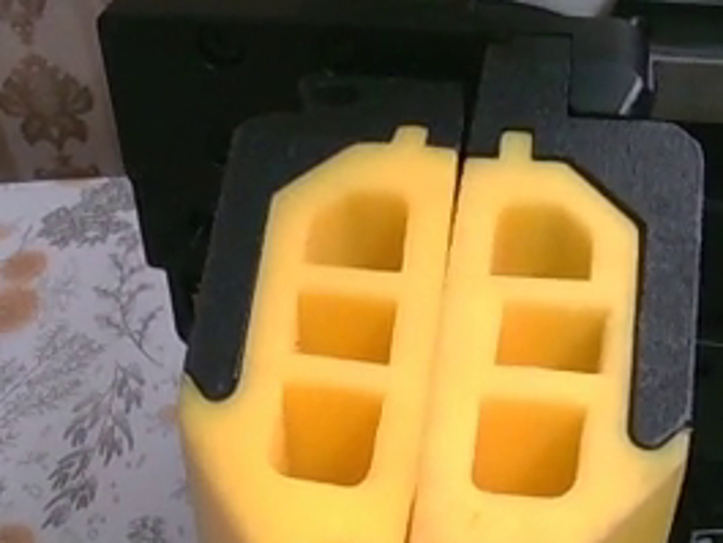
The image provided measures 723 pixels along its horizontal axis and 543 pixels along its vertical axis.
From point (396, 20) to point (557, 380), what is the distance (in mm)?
55

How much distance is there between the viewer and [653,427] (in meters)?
0.100

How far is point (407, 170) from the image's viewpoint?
12.0 cm

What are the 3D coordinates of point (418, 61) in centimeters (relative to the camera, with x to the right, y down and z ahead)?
(0.7, -2.6, 13.8)

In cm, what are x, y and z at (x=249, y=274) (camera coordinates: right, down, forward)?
(-1.2, 0.0, 11.4)

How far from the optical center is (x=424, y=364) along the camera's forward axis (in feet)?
0.349

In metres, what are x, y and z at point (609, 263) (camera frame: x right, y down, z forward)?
(0.026, -0.001, 0.111)

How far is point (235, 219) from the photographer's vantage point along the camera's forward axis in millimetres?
119

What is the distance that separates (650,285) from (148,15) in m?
0.073

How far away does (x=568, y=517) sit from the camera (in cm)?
9.6

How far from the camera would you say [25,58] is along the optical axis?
0.725 m

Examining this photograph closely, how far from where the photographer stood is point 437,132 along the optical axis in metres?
0.125

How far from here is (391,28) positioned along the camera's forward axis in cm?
13.6

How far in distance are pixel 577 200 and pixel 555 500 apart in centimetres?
3.5

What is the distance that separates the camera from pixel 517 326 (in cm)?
11.1

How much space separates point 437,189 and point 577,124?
0.060 feet

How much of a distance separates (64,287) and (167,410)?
13.1cm
